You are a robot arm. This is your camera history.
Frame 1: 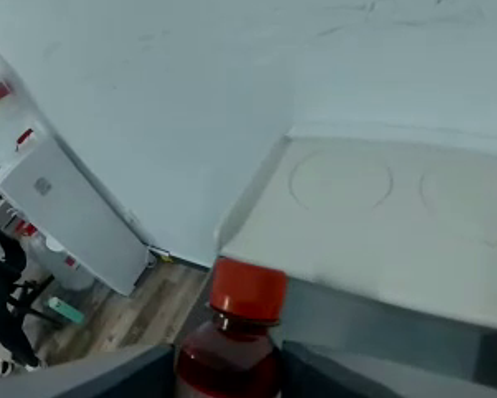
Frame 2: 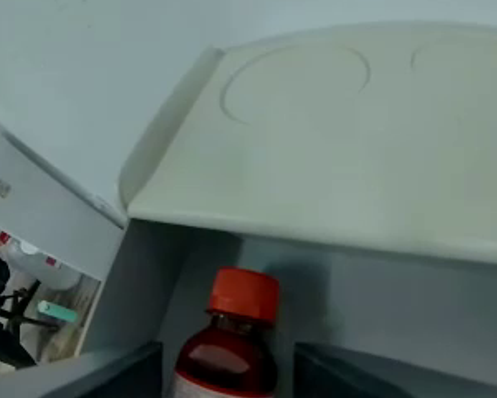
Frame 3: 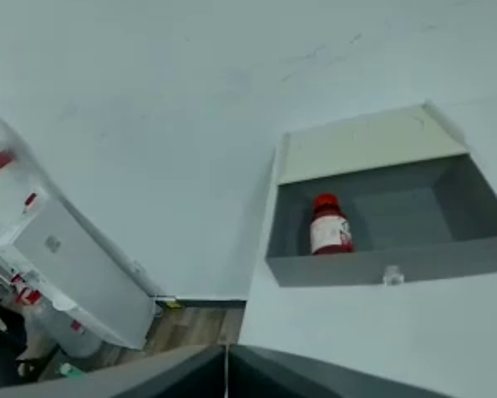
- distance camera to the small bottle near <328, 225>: 253 mm.
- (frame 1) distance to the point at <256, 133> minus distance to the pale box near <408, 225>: 300 mm.
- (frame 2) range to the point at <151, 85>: 388 mm.
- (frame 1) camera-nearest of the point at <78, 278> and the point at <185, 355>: The point at <185, 355>.
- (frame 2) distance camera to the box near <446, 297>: 94 mm.
